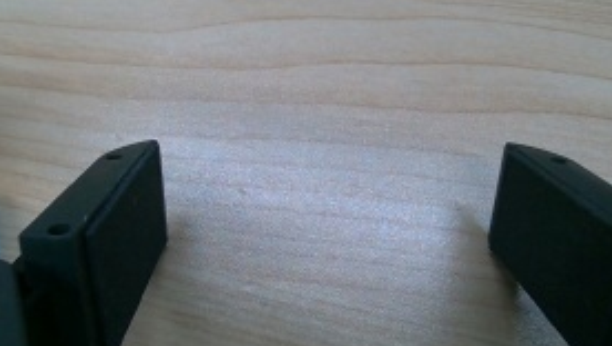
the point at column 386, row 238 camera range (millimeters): 106
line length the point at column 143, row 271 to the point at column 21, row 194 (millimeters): 48
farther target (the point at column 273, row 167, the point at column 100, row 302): point at column 273, row 167
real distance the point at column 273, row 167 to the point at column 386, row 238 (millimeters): 30
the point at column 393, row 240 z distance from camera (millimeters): 106
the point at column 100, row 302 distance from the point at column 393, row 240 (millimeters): 63
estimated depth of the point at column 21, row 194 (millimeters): 107
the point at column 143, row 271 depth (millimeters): 80
